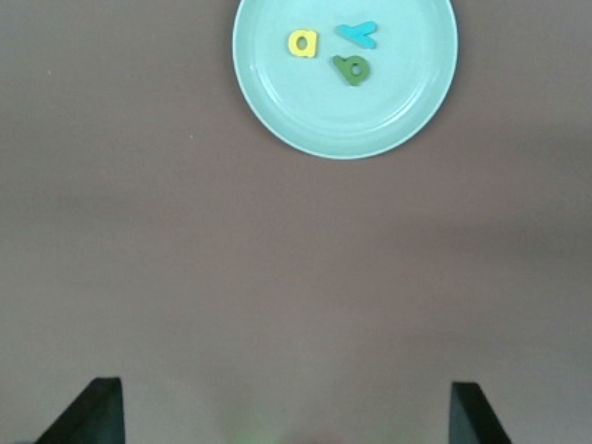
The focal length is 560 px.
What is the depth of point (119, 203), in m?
0.577
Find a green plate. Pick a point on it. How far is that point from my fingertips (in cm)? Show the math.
Where the fingertips would meet: pixel (291, 394), depth ≈ 16.4 cm
Green plate: pixel (282, 119), depth ≈ 52.7 cm
Forward = object depth − fingertip depth = 52.7 − 16.4 = 36.3 cm
Right of the fingertips ≈ -3.3 cm
Down from the fingertips ≈ -12.8 cm
Total distance = √(forward² + right² + down²) = √(36.3² + (-3.3)² + (-12.8)²) = 38.6 cm
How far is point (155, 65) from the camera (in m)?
0.526
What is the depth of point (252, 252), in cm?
59.0
